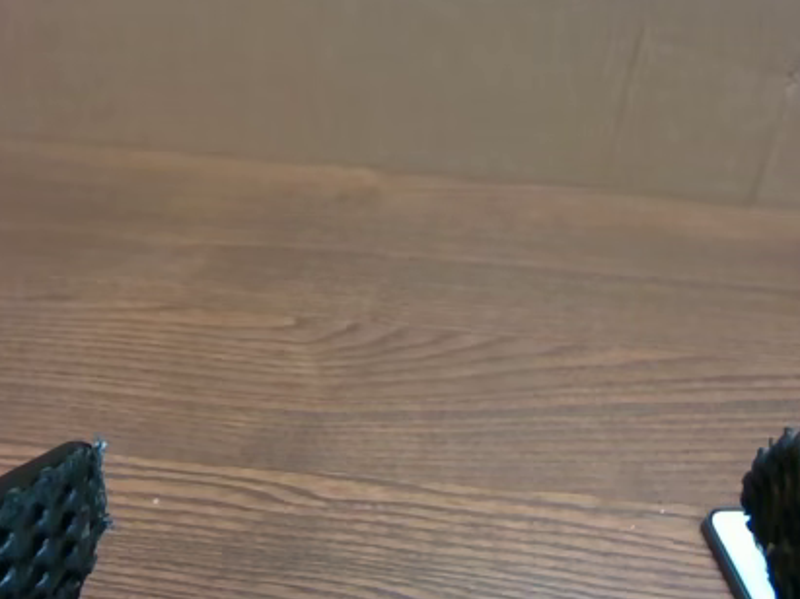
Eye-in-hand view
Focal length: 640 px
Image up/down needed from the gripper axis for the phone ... down
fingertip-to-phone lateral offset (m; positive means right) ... +0.14
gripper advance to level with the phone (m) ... 0.13
